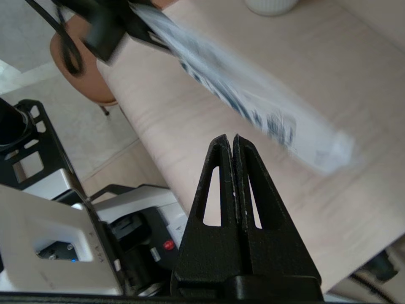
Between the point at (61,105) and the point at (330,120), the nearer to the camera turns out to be the point at (330,120).
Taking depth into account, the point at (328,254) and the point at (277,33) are 319 millimeters apart.
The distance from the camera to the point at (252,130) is 355 millimeters.
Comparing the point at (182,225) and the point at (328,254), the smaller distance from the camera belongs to the point at (328,254).
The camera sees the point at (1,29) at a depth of 2109 millimeters.
